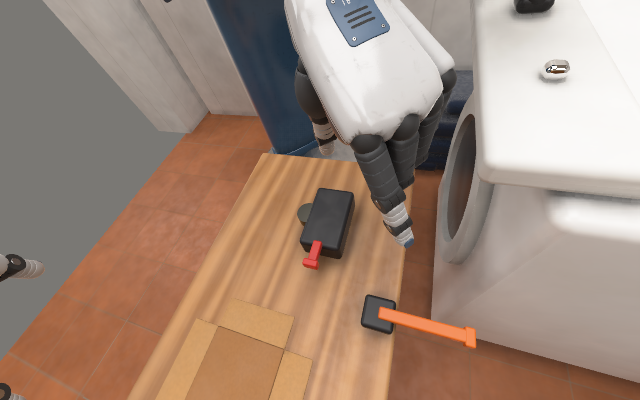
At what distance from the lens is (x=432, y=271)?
109.9 cm

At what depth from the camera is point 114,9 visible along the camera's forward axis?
4.614 feet

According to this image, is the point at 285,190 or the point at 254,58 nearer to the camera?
the point at 285,190

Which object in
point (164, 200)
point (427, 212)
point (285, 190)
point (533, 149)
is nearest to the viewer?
point (533, 149)

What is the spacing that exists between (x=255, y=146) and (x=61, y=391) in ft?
5.12

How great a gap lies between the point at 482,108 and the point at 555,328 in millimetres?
594

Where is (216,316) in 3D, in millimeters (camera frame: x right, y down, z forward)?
(-189, 213, 454)

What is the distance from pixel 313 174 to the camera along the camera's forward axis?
1.989ft

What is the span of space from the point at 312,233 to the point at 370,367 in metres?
0.23

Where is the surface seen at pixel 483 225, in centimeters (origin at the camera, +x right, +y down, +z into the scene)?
(36.3, 5.7, 55.2)

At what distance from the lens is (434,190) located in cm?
132.7

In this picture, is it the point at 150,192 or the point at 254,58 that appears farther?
the point at 150,192

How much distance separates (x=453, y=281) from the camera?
73.0 centimetres

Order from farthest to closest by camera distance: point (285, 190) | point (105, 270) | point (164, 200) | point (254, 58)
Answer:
1. point (164, 200)
2. point (105, 270)
3. point (254, 58)
4. point (285, 190)

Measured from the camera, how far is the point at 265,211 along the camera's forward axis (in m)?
0.57

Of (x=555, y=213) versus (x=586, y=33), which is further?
(x=586, y=33)

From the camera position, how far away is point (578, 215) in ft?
0.98

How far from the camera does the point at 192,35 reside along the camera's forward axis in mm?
1570

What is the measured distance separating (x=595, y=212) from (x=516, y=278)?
195 mm

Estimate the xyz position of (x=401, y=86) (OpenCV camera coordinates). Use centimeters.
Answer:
(5.6, -7.8, 17.2)

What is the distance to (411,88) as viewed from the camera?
6.80 inches

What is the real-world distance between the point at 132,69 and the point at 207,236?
1.22 m

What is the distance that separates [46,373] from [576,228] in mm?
1937
